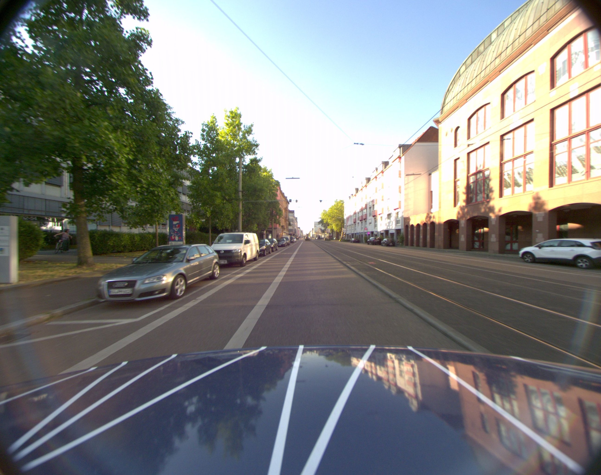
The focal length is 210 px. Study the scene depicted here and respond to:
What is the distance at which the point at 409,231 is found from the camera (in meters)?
34.4

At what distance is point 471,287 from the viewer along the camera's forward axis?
8079 millimetres

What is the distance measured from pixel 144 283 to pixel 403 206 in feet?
127

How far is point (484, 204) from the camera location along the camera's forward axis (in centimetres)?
2020

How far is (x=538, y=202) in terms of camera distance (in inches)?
599

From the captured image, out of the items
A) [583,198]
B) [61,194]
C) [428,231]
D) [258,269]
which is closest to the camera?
[258,269]

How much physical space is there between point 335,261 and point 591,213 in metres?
17.4

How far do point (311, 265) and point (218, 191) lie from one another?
39.6 ft

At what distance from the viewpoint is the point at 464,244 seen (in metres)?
22.4

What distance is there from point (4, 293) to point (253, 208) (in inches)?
1109

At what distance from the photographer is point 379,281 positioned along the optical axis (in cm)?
914

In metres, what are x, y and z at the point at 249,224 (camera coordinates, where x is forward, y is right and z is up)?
(33.71, -8.32, 2.49)

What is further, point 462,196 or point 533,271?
point 462,196

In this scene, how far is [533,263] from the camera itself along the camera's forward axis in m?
13.4

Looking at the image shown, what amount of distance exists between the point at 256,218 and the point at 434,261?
24.0m

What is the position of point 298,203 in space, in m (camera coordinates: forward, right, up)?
(24.49, -0.43, 4.26)

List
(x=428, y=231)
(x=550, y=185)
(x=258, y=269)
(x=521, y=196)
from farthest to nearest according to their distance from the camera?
(x=428, y=231), (x=521, y=196), (x=550, y=185), (x=258, y=269)

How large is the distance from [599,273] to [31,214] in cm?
3585

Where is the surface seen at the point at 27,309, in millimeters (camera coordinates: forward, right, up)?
(5099, -6628, -1670)

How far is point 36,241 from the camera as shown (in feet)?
34.0

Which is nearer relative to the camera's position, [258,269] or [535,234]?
[258,269]

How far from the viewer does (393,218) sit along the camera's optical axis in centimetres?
4107
